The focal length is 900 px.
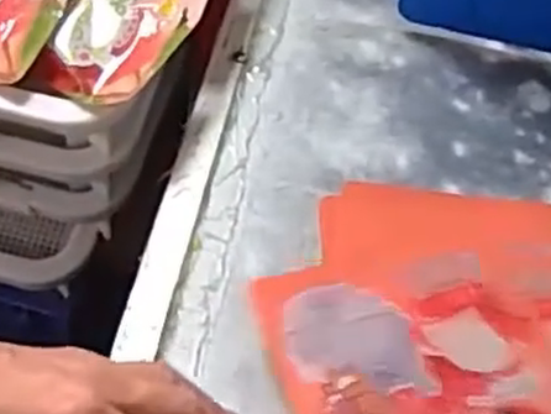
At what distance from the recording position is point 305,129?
643 mm

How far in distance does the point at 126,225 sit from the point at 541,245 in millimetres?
326

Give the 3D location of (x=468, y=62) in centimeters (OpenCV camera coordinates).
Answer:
(14.8, -11.2, 70.2)

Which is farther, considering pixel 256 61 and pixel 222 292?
pixel 256 61

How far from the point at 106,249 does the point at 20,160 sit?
0.137m

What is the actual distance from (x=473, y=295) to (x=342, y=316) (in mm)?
80

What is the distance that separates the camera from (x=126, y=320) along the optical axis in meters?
0.548

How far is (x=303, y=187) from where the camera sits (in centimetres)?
61.5

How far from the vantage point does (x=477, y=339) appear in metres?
0.522

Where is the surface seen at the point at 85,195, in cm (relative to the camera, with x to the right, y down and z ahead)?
(-14.7, -0.8, 68.9)

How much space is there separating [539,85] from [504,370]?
26.9 centimetres

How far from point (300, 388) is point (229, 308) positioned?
0.284ft

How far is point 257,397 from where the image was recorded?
0.535 m

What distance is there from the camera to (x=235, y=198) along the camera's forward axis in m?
0.604

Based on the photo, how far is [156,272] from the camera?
572 mm

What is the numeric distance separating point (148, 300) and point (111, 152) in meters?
0.134

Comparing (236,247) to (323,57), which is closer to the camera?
(236,247)

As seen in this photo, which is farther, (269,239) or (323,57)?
(323,57)

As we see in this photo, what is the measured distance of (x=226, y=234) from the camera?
589 millimetres

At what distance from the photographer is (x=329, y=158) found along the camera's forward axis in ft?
2.071

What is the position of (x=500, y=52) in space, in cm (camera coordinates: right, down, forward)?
(17.5, -12.1, 71.0)
